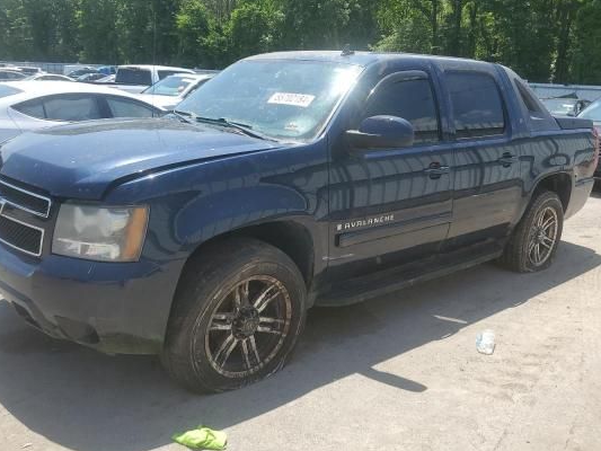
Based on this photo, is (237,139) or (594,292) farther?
(594,292)

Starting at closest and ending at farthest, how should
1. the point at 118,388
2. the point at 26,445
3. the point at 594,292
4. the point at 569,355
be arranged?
the point at 26,445
the point at 118,388
the point at 569,355
the point at 594,292

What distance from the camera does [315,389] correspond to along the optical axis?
3.60 meters

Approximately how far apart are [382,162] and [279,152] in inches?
32.0

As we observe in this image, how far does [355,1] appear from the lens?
1671 inches

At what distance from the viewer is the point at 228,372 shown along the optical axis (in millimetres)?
3462

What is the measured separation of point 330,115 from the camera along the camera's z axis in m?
3.84

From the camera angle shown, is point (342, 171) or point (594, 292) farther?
point (594, 292)

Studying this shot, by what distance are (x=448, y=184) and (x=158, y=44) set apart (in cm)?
4614

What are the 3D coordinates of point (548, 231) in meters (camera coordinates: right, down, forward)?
(2.36, 0.06, 6.10)

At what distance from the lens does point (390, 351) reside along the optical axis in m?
4.18

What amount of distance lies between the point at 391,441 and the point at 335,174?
151 centimetres

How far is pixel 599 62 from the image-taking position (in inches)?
1281

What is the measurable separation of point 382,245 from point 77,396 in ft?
6.70

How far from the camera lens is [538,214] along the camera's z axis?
573cm

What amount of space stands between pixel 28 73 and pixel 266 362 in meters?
35.9

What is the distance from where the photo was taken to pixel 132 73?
17955 millimetres

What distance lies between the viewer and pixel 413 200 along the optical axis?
4.26 m

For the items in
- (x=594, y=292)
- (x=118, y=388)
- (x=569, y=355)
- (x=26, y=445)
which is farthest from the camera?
(x=594, y=292)

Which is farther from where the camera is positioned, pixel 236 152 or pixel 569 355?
pixel 569 355

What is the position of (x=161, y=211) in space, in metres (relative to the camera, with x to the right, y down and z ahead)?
(-0.65, -0.07, 3.00)

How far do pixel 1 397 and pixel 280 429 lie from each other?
1.46m

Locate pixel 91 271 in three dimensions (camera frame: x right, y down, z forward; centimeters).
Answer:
(-96, 21, 294)
